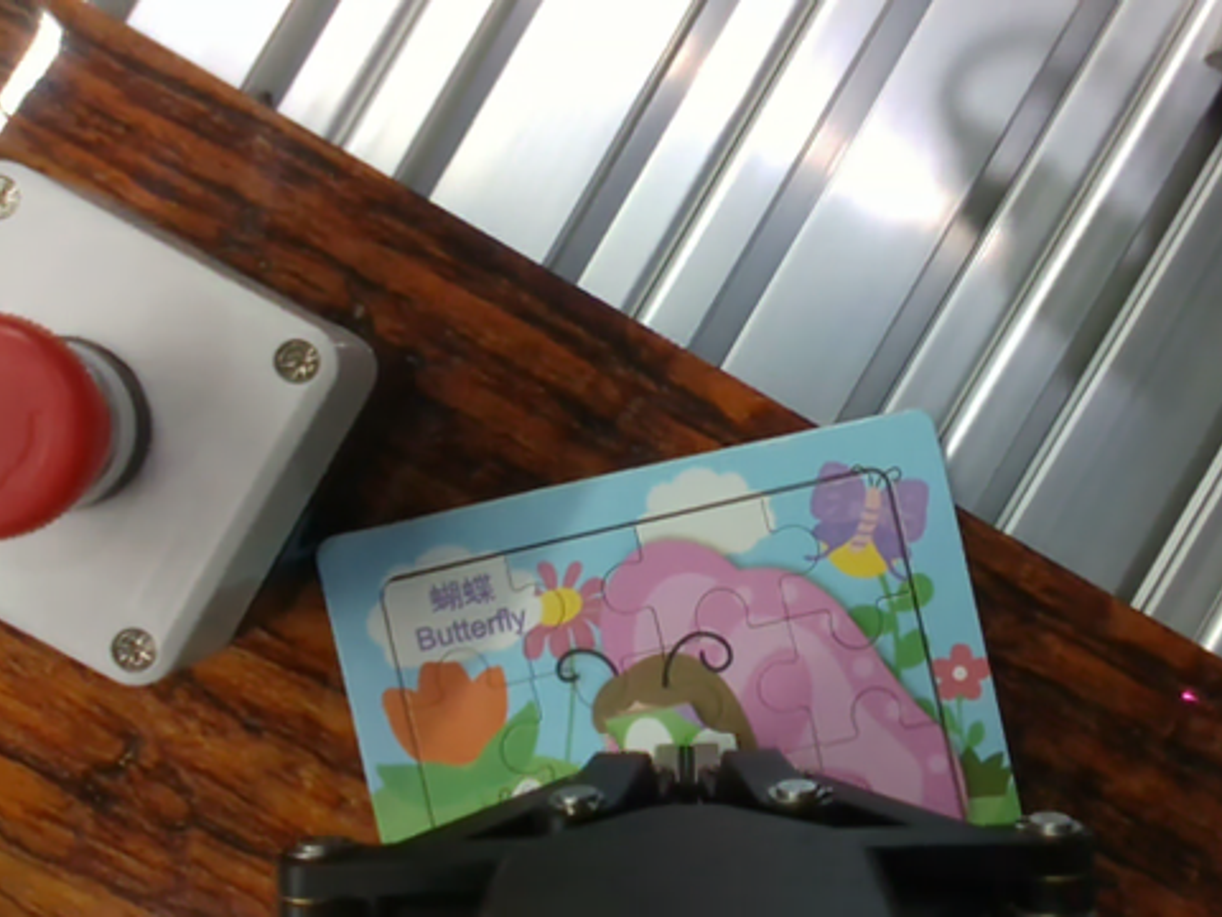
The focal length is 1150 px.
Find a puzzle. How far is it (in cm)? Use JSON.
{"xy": [714, 599], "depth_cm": 27.0}
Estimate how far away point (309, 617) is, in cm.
27.0
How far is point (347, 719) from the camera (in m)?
0.27
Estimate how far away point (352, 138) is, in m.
0.27
